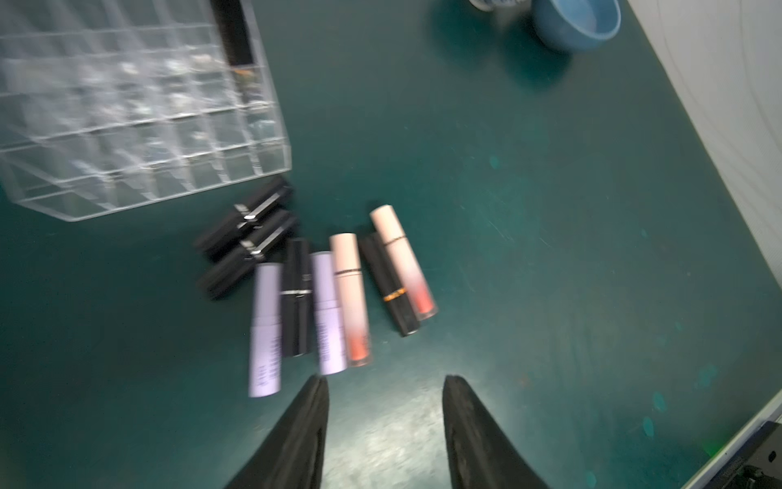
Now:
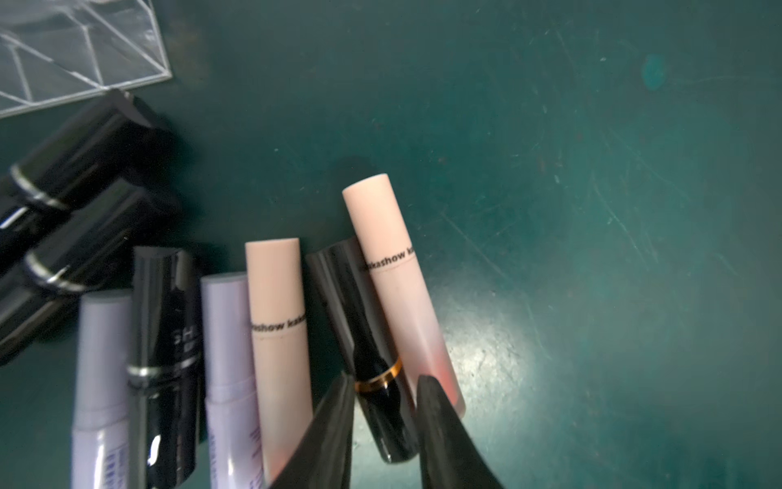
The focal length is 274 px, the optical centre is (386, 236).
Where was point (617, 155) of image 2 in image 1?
[486, 196]
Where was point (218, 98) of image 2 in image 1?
[312, 177]
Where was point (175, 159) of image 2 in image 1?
[292, 204]
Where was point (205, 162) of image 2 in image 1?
[306, 205]
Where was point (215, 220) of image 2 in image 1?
[311, 230]
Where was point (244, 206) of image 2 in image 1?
[324, 223]
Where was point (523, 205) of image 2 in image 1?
[449, 219]
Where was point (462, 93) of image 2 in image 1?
[416, 173]
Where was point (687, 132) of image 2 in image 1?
[513, 186]
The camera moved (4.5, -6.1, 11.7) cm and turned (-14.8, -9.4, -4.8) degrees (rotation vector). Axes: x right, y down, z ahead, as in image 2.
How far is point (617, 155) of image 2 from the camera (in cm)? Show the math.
Match in image 1: (486, 196)
Lens distortion: small
With the camera's turn undone = (486, 196) rotated by (14.8, 9.4, 4.8) degrees = (558, 125)
Shift in x = 558 − 617 = -59 px
Pixels from centre = 558 − 386 = 172 px
Depth = (focal length × move right − pixels from centre × move ahead) / shift = (274 × 4.5 − 172 × 11.7) / (-59) = (1233 − 2012.4) / (-59) = -779.4 / (-59) = 13.2 cm
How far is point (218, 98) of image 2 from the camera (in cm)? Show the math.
Match in image 1: (312, 177)
Lens distortion: small, but non-square pixels can throw off triangulation
Depth by eye ≈ 10.6 cm
